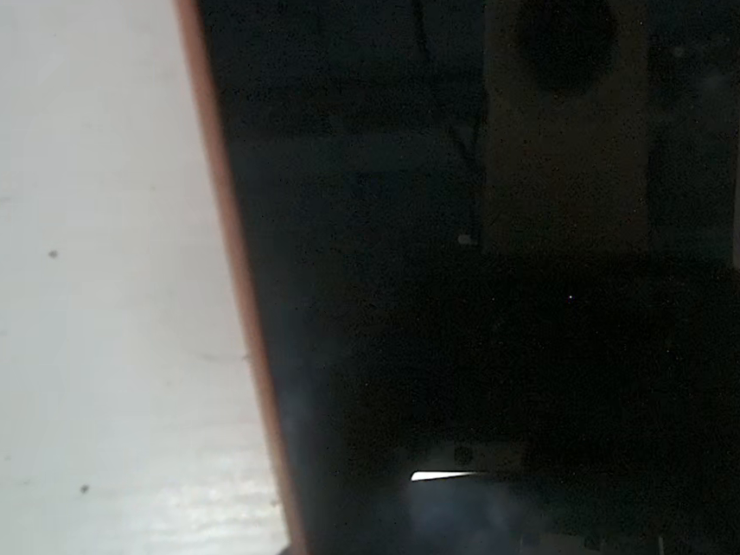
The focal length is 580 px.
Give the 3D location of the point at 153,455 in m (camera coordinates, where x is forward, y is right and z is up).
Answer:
(0.103, -0.030, -0.025)

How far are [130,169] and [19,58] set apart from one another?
0.02 metres

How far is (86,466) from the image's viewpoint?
0.11 metres

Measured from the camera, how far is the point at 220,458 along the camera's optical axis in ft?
0.33

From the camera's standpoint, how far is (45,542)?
11.5 centimetres

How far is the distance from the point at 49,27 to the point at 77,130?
12mm

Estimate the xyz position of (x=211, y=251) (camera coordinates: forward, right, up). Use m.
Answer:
(0.088, -0.020, 0.004)

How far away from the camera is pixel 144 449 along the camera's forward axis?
0.339 feet

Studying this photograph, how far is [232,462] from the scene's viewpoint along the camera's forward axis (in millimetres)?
100

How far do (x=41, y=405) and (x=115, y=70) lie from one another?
49mm

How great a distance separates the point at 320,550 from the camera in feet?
0.29

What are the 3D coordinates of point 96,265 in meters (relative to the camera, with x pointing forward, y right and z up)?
(0.093, -0.035, 0.002)

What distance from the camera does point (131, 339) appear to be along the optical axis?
9.6cm

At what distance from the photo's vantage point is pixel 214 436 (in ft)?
0.33

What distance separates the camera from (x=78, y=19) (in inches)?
3.21
